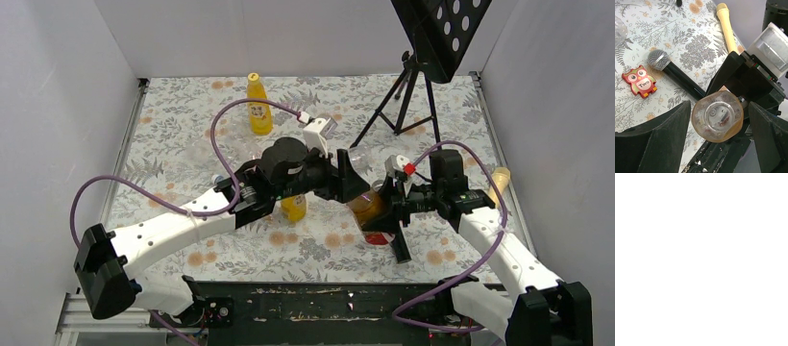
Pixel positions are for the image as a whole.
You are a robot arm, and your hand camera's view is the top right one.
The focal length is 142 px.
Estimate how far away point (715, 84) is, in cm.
21.3
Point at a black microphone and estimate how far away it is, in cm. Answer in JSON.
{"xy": [677, 75], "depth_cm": 36.4}
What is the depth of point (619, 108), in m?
0.302
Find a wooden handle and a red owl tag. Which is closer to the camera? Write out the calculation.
Wooden handle: pixel (727, 25), depth ≈ 53.8 cm
Red owl tag: pixel (639, 81), depth ≈ 32.1 cm
Comparison: 32.1 < 53.8
Closer to the camera: red owl tag
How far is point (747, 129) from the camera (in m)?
0.513
